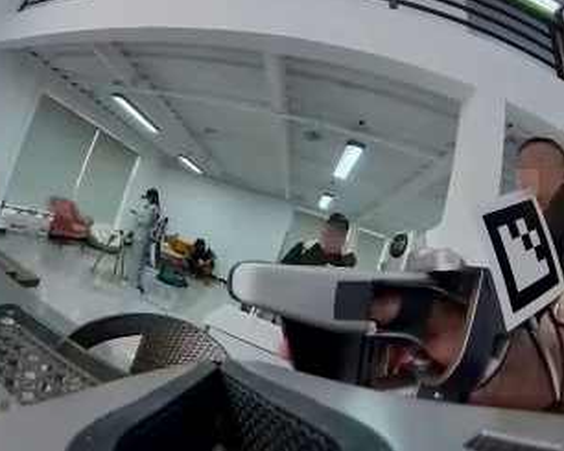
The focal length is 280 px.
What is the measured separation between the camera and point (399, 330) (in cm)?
14.3

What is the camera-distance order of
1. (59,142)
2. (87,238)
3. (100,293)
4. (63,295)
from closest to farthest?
(63,295), (100,293), (59,142), (87,238)

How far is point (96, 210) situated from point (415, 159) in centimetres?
474.7

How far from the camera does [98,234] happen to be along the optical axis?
12.774ft

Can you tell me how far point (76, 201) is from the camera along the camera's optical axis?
3.824 meters

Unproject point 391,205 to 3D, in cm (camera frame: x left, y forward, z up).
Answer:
(-172.7, 442.7, 31.5)

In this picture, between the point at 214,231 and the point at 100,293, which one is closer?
the point at 100,293

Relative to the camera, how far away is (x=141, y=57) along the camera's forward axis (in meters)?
2.368

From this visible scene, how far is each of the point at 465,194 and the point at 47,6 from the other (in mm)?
3899

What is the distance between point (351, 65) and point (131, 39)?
5.486 feet

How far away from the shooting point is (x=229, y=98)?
9.507 ft

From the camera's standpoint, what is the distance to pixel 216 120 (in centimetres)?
355.0

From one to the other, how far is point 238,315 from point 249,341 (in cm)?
21.0

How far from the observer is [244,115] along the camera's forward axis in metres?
3.233

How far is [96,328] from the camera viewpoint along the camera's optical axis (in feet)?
2.181

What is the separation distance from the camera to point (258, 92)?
8.772 ft

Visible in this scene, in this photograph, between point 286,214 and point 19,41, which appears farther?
point 286,214

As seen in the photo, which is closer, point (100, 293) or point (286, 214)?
point (100, 293)

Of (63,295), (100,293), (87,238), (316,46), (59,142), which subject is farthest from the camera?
(87,238)

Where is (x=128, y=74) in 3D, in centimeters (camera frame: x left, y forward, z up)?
(160.6, 252.4, 169.8)

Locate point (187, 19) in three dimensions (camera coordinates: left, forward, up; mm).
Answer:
(587, 1607, 1454)

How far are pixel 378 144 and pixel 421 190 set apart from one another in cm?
100.5

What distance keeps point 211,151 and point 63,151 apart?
2.366 meters
